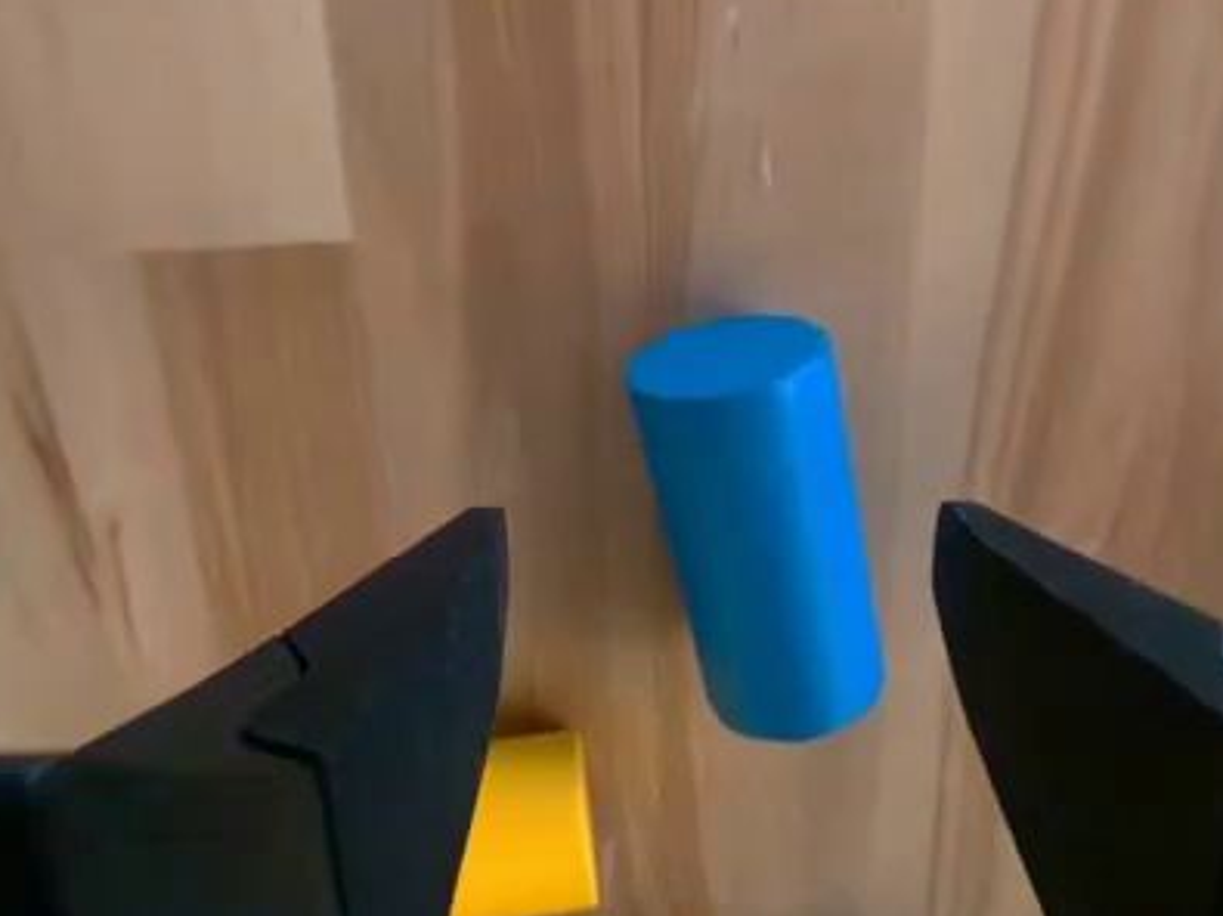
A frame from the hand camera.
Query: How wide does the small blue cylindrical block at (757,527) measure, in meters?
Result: 0.029 meters
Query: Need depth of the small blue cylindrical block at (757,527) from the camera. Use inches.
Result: 5.6 inches
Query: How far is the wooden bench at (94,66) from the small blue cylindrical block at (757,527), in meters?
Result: 0.113 meters
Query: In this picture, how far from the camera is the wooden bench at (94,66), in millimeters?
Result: 139 millimeters
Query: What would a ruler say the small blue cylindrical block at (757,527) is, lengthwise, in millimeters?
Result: 68 millimeters
